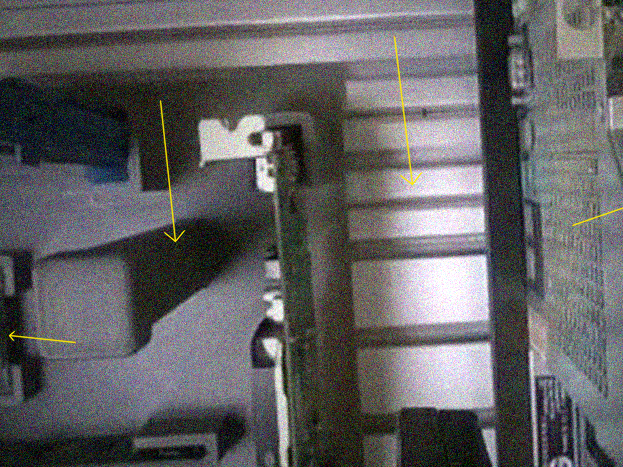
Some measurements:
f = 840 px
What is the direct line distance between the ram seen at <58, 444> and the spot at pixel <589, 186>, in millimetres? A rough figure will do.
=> About 260 millimetres apart.
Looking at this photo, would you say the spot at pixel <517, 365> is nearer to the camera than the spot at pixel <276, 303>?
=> no
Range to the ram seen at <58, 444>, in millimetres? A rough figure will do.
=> The ram seen at <58, 444> sits about 379 millimetres away.
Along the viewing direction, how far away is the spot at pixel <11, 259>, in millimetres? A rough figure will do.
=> Close to 370 millimetres.
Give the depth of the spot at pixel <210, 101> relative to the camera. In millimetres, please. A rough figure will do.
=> The depth is 370 millimetres.
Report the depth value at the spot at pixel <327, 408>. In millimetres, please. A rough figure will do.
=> The spot at pixel <327, 408> sits about 371 millimetres away.
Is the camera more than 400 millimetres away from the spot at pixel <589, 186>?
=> no
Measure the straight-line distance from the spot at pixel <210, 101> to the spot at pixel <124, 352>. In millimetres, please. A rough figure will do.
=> approx 161 millimetres
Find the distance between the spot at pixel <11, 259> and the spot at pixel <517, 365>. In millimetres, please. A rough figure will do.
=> About 222 millimetres, straight-line.
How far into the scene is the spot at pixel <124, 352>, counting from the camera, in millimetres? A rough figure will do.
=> It's about 237 millimetres away.
